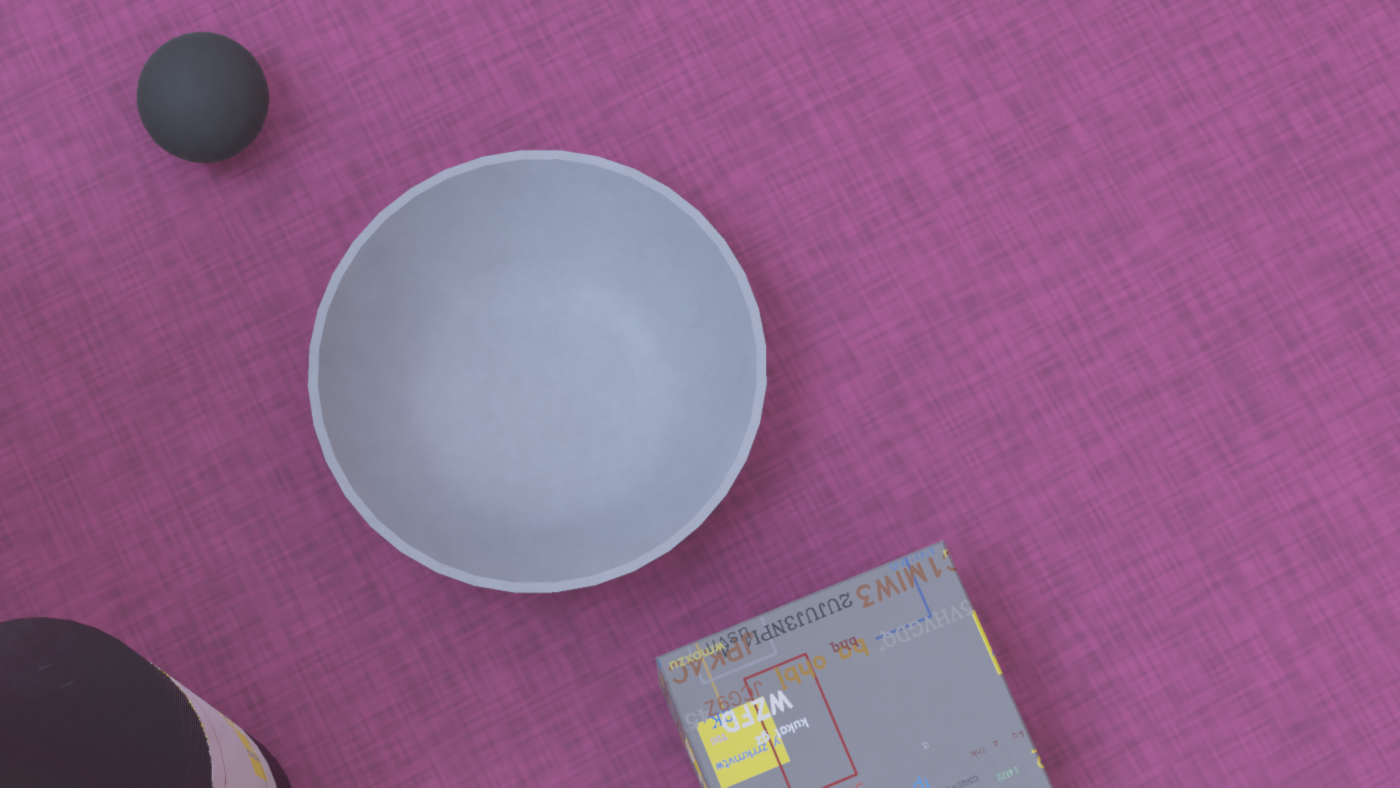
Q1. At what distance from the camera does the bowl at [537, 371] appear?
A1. The distance between the camera and the bowl at [537, 371] comes out to 84.9cm.

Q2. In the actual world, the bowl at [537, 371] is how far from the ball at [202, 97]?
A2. Straight-line distance, the bowl at [537, 371] to the ball at [202, 97]: 13.8cm.

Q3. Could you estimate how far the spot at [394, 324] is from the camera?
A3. Along the camera's viewing axis, the spot at [394, 324] is 84.0cm out.

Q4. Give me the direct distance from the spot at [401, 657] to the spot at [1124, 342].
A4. In the real scene, the spot at [401, 657] and the spot at [1124, 342] are separated by 25.6cm, point to point.

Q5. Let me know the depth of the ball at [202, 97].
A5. Along the camera's viewing axis, the ball at [202, 97] is 83.4cm out.

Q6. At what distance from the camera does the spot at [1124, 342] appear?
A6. The range from the camera to the spot at [1124, 342] is 85.6cm.

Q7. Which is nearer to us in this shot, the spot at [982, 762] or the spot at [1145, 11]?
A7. Checking the spot at [982, 762] against the spot at [1145, 11], the one with less depth is the spot at [982, 762].

